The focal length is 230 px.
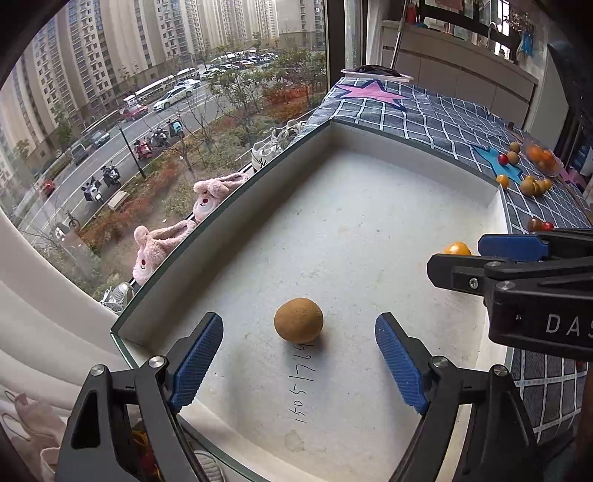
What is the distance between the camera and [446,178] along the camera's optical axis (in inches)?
8.10

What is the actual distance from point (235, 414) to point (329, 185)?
0.193 meters

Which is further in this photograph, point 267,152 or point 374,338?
point 267,152

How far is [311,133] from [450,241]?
0.164 metres

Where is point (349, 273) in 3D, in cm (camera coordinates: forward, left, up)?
(14.9, -3.2, -1.2)

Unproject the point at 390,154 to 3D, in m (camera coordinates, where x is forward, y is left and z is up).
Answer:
(0.222, -0.099, 0.111)

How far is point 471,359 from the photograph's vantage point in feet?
0.347

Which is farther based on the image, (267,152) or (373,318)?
(267,152)

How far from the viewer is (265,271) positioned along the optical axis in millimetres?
154

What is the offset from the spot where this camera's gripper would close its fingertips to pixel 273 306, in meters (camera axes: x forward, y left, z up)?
(0.009, 0.016, 0.003)

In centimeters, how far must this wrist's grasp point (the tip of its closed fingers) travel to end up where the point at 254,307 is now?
3.0

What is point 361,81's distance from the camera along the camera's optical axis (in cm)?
45.6

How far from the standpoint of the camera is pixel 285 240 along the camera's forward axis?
16.9 cm

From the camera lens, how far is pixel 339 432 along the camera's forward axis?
0.308 feet

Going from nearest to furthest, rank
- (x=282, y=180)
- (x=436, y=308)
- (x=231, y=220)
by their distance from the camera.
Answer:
(x=436, y=308) < (x=231, y=220) < (x=282, y=180)

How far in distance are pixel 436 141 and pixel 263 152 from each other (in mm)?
622

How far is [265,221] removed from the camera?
7.09 inches

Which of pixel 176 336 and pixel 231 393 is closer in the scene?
pixel 231 393

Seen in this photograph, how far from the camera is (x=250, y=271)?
0.155 meters

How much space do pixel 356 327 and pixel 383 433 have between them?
0.219ft

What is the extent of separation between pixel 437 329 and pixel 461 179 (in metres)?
0.174

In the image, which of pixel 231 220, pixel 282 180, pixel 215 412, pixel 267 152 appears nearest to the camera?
pixel 215 412

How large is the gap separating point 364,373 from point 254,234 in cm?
12.4

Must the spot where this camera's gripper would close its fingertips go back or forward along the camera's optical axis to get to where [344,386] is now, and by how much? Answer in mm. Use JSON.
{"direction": "back", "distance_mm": 21}

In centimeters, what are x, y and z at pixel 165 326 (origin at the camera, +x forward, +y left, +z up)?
(13.4, 9.3, -5.0)

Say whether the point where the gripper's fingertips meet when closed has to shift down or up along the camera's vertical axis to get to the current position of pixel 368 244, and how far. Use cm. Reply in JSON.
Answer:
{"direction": "up", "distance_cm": 4.2}

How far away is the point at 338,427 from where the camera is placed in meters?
0.096
